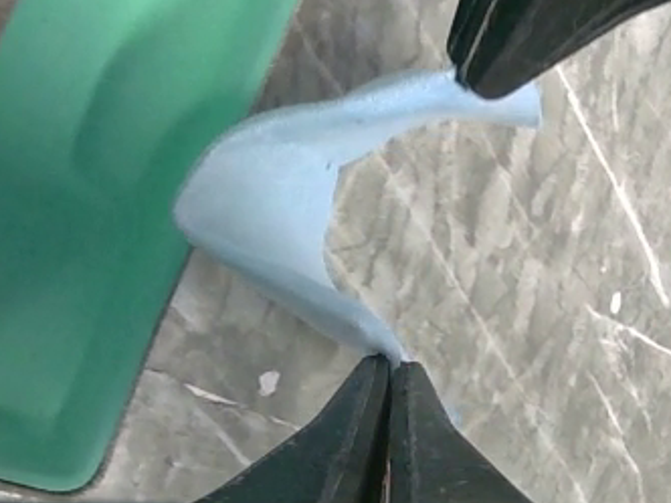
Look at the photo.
Does the spot at (43, 198) sit beyond the 0.4m mark from the camera? True or false?
false
If you measured straight from the light blue square cloth at (285, 178) to the spot at (43, 198) with a ruler, what would you get? Give it in m. Leave out the unit.
0.054
Which has more distance from the camera: pixel (627, 176) or the light blue square cloth at (285, 178)?
pixel (627, 176)
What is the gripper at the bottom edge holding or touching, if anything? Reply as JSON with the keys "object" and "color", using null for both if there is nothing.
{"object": "cloth", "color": "light blue"}
How far back from the lens is pixel (39, 106)? Give it in m. Leave out the unit.
0.175
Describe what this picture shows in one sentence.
Dark gripper fingers pinch one end of a light blue cloth above a grey marbled surface, with another dark gripper at the cloth's other end and a green tray on the left.
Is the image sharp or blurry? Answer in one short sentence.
The image is somewhat soft and blurry.
